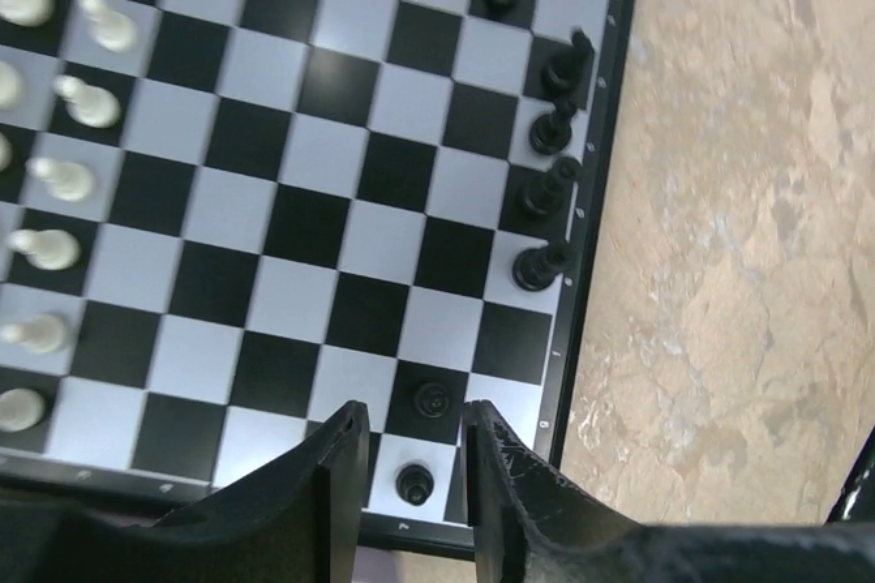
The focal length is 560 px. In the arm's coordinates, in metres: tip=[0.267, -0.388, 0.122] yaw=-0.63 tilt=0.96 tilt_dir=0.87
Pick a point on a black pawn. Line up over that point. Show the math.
Black pawn: pixel (552, 133)
Spot straight below the gripper: (410, 404)
Gap right in the picture ~ 0.059 m
Gap up in the picture ~ 0.115 m
Picture right, in the arm's axes = (cos(yaw), sin(yaw)) = (cos(-0.63), sin(-0.63)) = (0.808, -0.589)
Picture up, in the arm's axes = (-sin(yaw), cos(yaw)) = (0.589, 0.808)
Move = gap right * picture right + gap up * picture up = 0.059 * (0.808, -0.589) + 0.115 * (0.589, 0.808) = (0.115, 0.058) m
New position = tip + move = (0.267, -0.388) + (0.115, 0.058) = (0.382, -0.330) m
Length of the move = sqrt(0.115**2 + 0.058**2) = 0.129 m
Already lined up (within 0.02 m)? 0.129 >= 0.02, so no
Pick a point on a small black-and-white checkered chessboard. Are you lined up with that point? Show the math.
Small black-and-white checkered chessboard: pixel (299, 227)
Spot straight below the gripper: (410, 404)
Gap right in the picture ~ -0.047 m
Gap up in the picture ~ 0.073 m
Picture right, in the arm's axes = (cos(yaw), sin(yaw)) = (cos(-0.63), sin(-0.63)) = (0.808, -0.589)
Picture up, in the arm's axes = (-sin(yaw), cos(yaw)) = (0.589, 0.808)
Move = gap right * picture right + gap up * picture up = -0.047 * (0.808, -0.589) + 0.073 * (0.589, 0.808) = (0.005, 0.087) m
New position = tip + move = (0.267, -0.388) + (0.005, 0.087) = (0.272, -0.301) m
Length of the move = sqrt(0.005**2 + 0.087**2) = 0.087 m
Lined up (within 0.02 m)? 0.087 >= 0.02, so no
